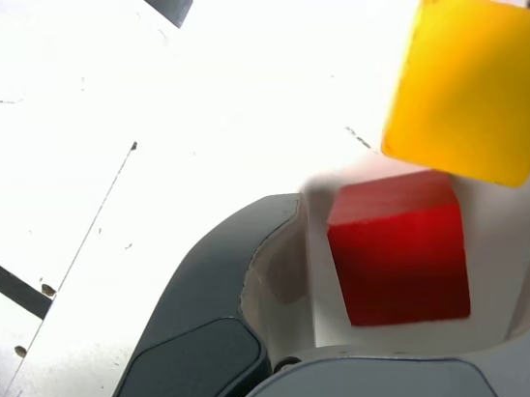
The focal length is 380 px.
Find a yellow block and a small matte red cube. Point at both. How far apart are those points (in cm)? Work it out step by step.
Yellow block: at (492, 68), depth ≈ 9.2 cm
Small matte red cube: at (396, 236), depth ≈ 11.5 cm
Offset in the image plane ≈ 4.6 cm
Depth offset = 11.5 - 9.2 = 2.3 cm
Total distance = √(offset in the image plane² + depth offset²) = √(4.6² + 2.3²) = 5.1 cm
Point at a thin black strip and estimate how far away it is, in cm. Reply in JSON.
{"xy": [9, 284], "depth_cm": 21.8}
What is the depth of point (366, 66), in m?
0.132
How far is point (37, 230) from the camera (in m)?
0.196
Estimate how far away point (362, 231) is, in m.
0.117
